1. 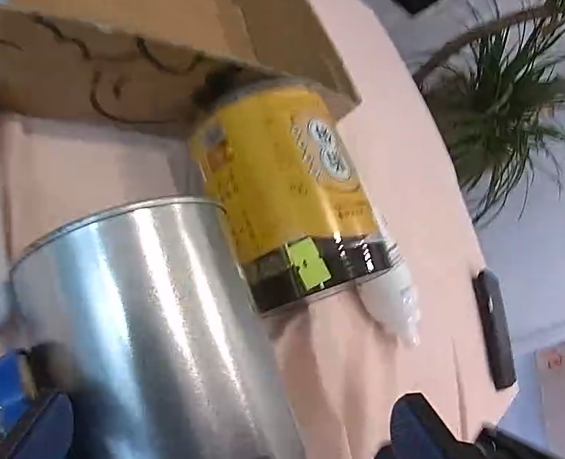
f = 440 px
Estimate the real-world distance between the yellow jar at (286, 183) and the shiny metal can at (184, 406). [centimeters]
About 13.6 cm.
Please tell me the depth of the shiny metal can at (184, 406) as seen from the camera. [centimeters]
About 11.9 cm.
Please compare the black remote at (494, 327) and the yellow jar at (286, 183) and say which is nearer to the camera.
The yellow jar.
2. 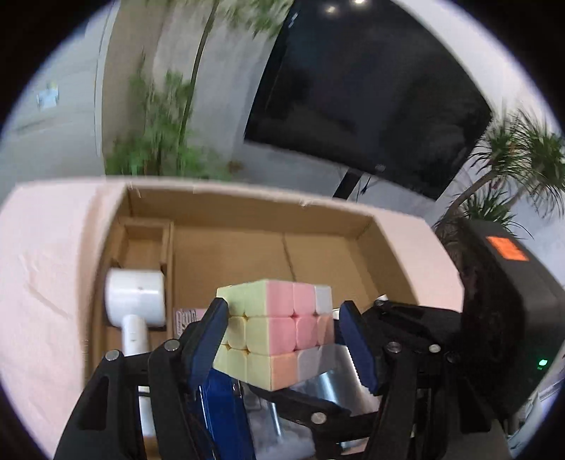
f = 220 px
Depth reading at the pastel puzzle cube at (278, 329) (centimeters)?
About 9.7 cm.
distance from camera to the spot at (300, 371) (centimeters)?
About 9.5 cm.
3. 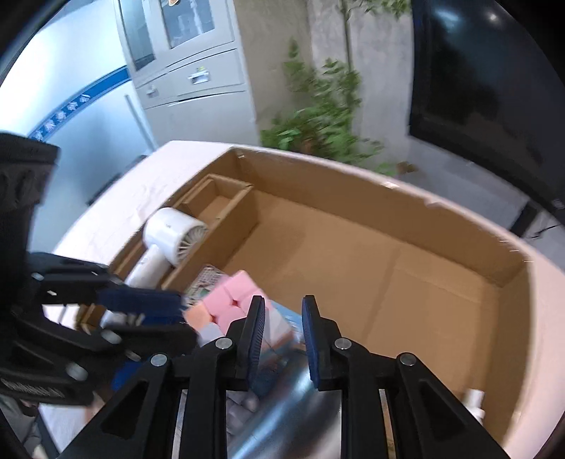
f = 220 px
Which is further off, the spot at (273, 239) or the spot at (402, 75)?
The spot at (402, 75).
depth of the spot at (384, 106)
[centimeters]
About 64.6 cm.
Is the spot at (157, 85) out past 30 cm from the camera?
Yes.
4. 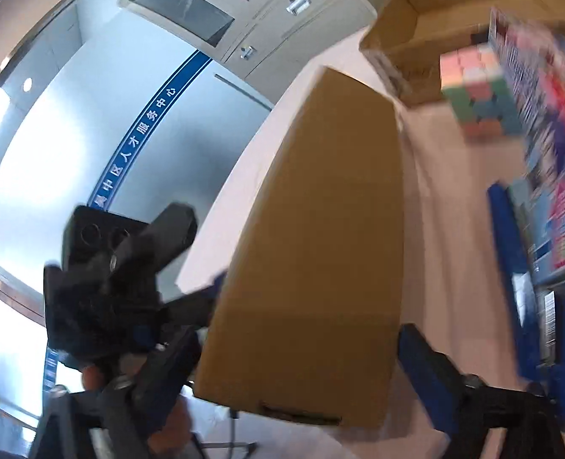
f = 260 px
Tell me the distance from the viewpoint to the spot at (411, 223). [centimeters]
About 20.8 cm.
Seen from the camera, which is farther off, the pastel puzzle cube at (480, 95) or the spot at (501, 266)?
The pastel puzzle cube at (480, 95).
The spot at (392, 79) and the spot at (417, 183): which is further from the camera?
The spot at (392, 79).
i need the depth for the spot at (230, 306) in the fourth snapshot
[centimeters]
About 10.4 cm.
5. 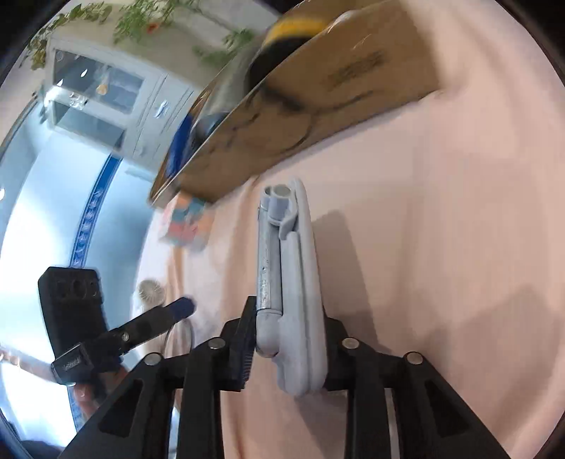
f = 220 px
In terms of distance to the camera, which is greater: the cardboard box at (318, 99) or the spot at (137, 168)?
The spot at (137, 168).
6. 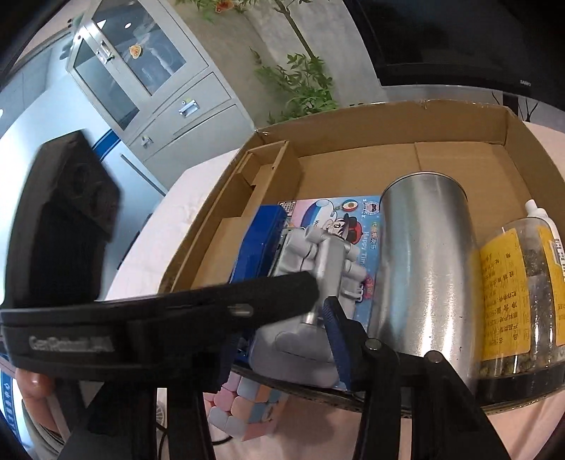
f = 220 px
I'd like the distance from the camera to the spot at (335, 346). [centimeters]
About 8.9 cm.
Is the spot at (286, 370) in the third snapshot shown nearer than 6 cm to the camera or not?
No.
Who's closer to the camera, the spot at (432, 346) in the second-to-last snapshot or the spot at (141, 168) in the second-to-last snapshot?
The spot at (432, 346) in the second-to-last snapshot.
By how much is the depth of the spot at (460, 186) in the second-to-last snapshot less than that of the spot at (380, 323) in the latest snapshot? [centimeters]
3.9 cm.
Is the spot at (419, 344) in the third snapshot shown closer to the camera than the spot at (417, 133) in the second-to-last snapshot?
No.
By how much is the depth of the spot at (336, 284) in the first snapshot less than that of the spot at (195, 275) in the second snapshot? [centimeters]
8.1 cm.
